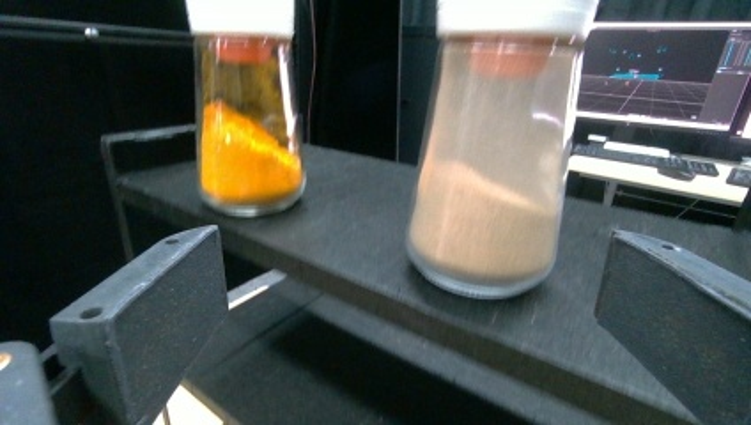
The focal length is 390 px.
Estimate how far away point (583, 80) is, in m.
1.449
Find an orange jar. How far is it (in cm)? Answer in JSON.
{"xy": [248, 114], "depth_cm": 20.2}
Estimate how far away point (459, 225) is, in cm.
15.9
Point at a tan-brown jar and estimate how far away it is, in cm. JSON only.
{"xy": [491, 167], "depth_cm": 15.0}
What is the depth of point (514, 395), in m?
0.293
